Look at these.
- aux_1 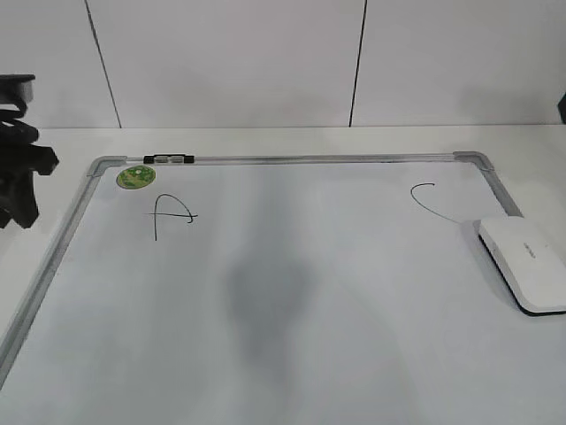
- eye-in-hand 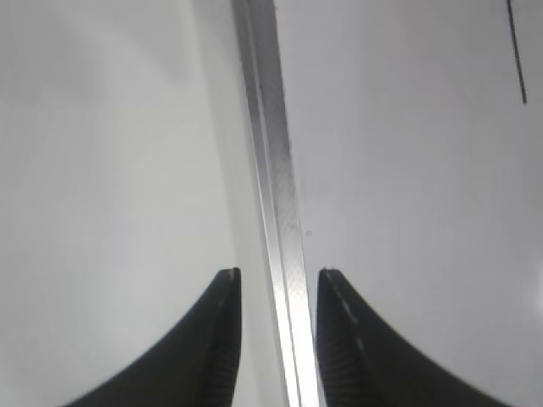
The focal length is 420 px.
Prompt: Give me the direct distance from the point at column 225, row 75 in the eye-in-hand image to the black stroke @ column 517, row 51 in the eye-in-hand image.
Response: About 14.5 centimetres.

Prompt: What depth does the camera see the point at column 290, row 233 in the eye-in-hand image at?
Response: About 22.9 centimetres.

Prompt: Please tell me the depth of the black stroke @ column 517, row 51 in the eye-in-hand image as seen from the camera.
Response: About 20.9 centimetres.

